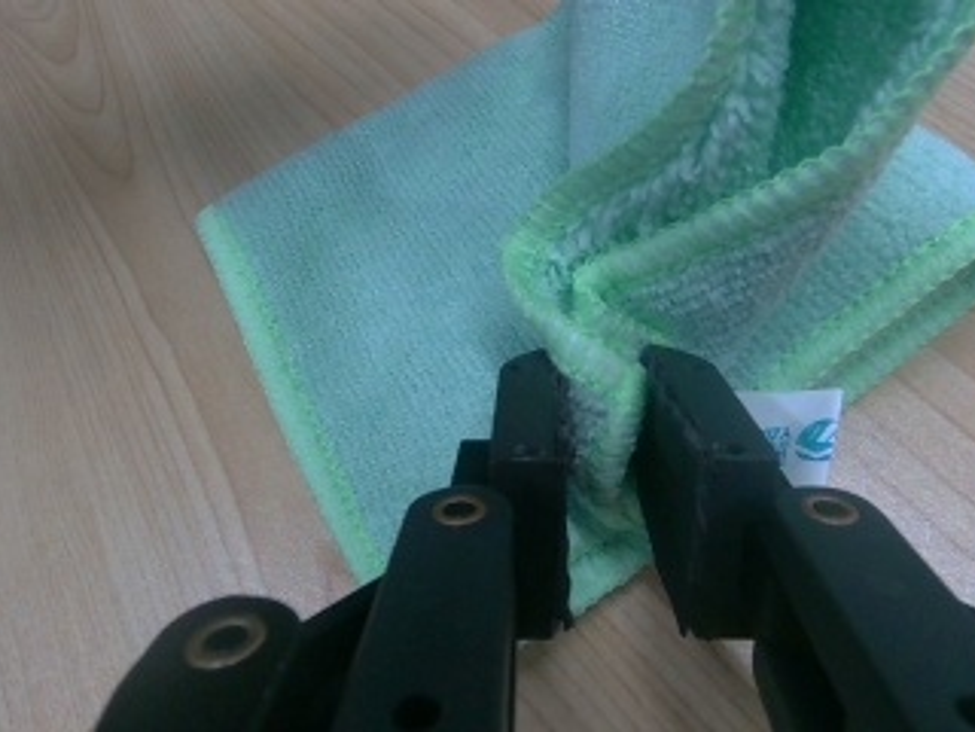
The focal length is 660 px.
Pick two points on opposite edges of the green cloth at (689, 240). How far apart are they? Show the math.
True size ≈ 12.1 cm
Edge pixels: (299, 460), (916, 113)
Apparent size = √((916 - 299)² + (460 - 113)²) = 708 px
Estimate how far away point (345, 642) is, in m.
0.062
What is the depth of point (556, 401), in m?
0.089
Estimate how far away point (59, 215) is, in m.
0.192
